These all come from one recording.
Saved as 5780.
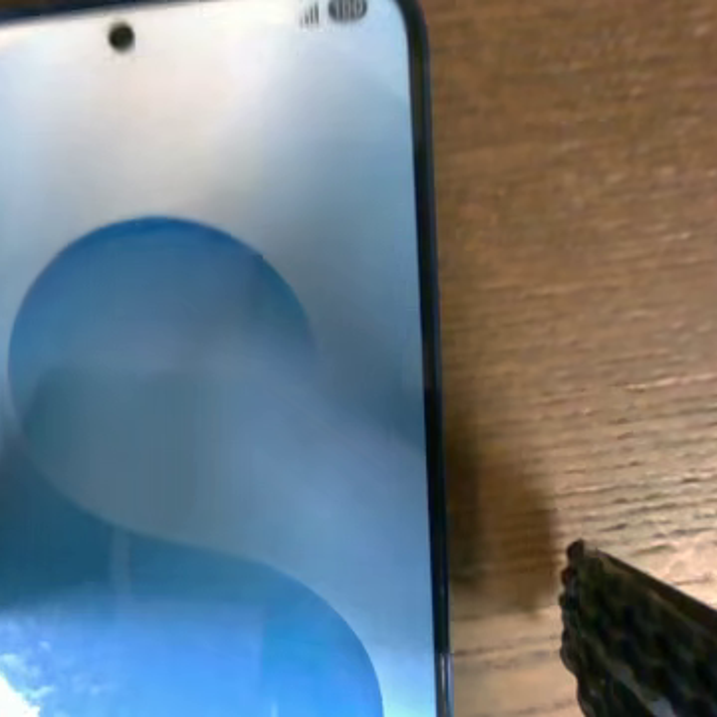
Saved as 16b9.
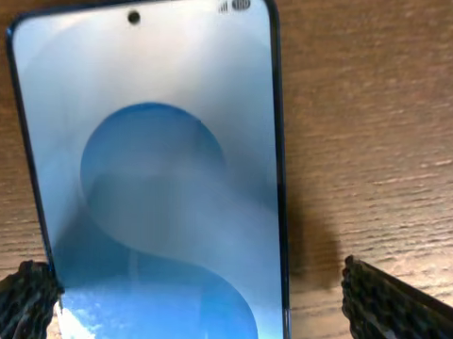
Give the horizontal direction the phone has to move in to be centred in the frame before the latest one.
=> right
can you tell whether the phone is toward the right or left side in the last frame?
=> left
